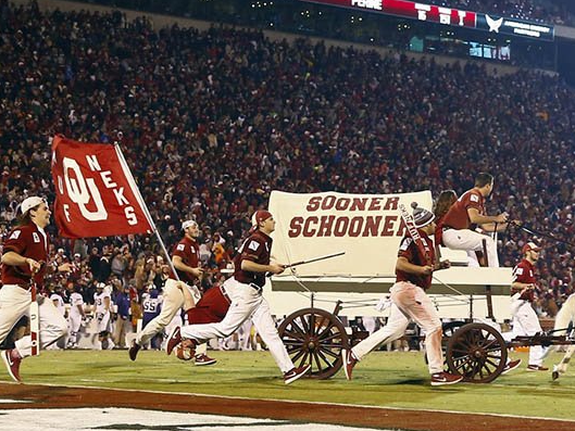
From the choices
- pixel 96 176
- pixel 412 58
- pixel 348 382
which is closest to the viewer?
pixel 348 382

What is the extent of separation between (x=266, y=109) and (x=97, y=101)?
270 inches

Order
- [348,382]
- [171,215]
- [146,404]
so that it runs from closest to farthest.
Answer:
[146,404], [348,382], [171,215]

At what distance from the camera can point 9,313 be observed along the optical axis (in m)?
13.7

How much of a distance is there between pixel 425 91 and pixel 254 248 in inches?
1404

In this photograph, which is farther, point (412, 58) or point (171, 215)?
point (412, 58)

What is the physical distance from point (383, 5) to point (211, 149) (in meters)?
15.7

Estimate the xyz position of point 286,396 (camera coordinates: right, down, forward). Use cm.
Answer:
(-1, 192, 1431)

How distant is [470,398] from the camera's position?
14390 millimetres

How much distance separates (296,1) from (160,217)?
18.5 metres

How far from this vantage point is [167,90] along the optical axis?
4161 cm

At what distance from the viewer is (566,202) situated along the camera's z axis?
47327 millimetres

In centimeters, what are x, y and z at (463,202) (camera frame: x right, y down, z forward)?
(233, -17, 1784)

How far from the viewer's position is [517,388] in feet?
53.0

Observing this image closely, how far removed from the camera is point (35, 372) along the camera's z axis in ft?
60.1

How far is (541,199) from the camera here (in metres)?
46.5

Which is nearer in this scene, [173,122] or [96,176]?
[96,176]

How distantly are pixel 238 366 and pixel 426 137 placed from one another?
27680mm

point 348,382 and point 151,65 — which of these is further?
point 151,65

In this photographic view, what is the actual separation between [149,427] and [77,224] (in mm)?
11684

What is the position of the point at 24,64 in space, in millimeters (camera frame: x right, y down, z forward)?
(-7414, -4262, 38655)

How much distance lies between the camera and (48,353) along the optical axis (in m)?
25.5

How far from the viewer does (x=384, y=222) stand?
61.1ft
